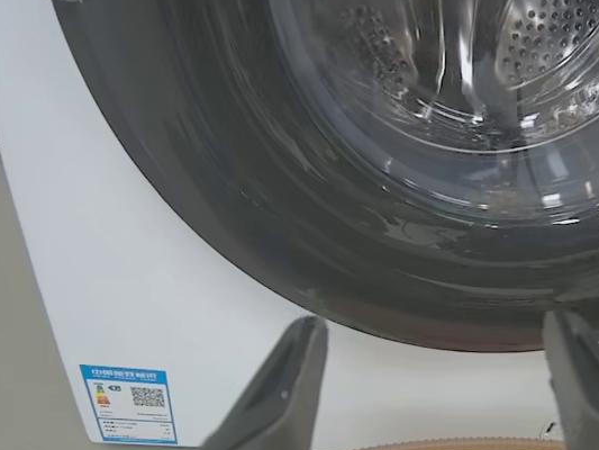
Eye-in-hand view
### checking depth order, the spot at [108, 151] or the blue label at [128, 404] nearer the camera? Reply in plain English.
Comparing how far the spot at [108, 151] and the blue label at [128, 404] are from the camera, the nearer is the spot at [108, 151].

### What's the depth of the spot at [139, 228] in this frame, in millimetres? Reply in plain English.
Along the camera's viewing axis, the spot at [139, 228] is 414 millimetres out.

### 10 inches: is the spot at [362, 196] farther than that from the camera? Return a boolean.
true

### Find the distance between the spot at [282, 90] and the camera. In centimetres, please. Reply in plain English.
In camera coordinates, the spot at [282, 90] has a depth of 34.3 centimetres.

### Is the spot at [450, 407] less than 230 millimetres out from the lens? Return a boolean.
false

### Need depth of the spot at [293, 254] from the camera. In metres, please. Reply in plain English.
The spot at [293, 254] sits 0.371 metres from the camera.

